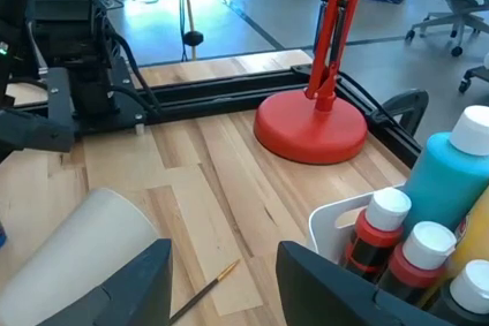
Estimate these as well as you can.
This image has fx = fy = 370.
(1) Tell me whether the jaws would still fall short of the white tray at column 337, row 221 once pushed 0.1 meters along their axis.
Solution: Yes.
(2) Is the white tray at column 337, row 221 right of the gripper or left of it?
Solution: right
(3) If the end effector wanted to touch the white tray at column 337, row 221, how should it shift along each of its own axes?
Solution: 0.112 meters right, 0.070 meters down, 0.201 meters forward.
